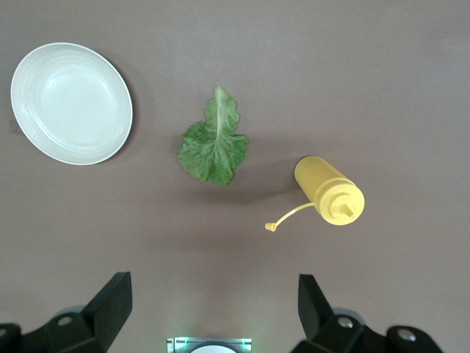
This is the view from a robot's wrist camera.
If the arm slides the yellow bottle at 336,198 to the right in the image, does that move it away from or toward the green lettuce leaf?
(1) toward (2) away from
2
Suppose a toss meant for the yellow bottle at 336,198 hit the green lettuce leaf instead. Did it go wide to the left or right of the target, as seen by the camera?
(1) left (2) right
1
